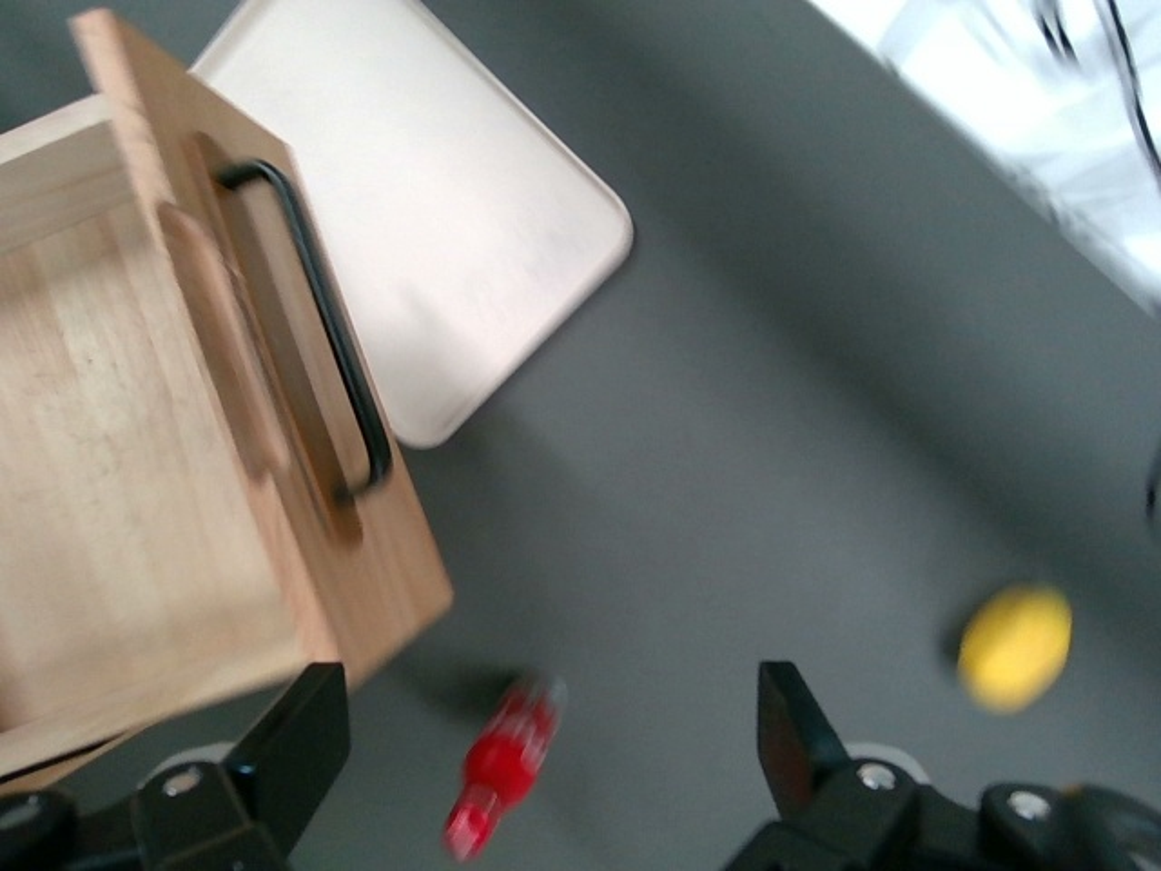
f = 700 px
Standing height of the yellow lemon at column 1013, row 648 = 6.4 cm.
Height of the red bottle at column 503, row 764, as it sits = 17.7 cm.
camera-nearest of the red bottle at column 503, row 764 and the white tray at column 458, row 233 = The red bottle.
